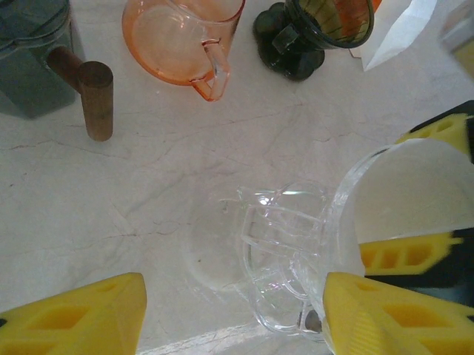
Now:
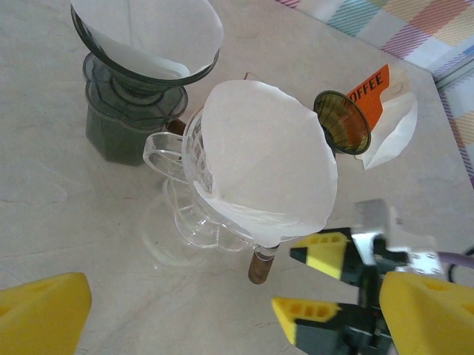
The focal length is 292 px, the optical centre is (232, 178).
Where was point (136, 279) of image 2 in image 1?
[51, 258]
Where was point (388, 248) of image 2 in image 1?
moved
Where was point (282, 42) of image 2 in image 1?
out of view
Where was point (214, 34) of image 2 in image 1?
out of view
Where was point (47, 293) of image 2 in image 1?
on the gripper
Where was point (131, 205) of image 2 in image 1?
[26, 157]
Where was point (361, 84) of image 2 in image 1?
out of view
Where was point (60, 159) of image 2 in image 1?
out of view
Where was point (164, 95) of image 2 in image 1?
out of view
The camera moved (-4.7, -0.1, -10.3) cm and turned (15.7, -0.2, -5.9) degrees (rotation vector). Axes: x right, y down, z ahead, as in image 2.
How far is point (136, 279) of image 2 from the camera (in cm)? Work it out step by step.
In image 1: (51, 258)
Lens distortion: small
Without the rotation = (51, 258) rotated by (-15.7, 0.2, 5.9) degrees = (19, 331)
Parallax in x = 19 - 136 = -117 px
Pixels from centre = 19 - 232 = -213 px
Depth = (focal length * move right - pixels from centre * move ahead) / parallax = (292 * (-4.7) - (-213) * (-10.3)) / (-117) = (-1372.4 - 2193.9) / (-117) = -3566.3 / (-117) = 30.5 cm
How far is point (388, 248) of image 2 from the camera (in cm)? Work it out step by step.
In image 1: it moved, so can't triangulate
Depth ~ 20.8 cm
